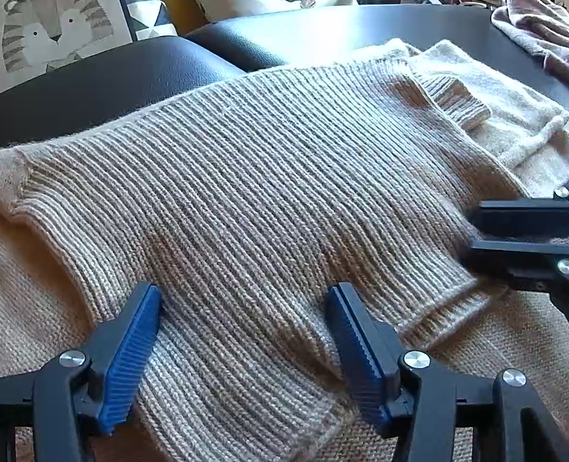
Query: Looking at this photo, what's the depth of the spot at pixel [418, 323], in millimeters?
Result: ~112mm.
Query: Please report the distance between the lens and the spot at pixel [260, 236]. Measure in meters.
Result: ~0.127m.
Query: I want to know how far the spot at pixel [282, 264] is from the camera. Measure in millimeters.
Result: ~122mm.
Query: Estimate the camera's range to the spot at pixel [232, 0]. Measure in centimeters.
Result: ~69.6cm.
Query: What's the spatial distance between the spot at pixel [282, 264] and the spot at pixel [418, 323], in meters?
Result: ~0.052m.
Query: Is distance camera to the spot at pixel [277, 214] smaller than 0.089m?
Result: No.
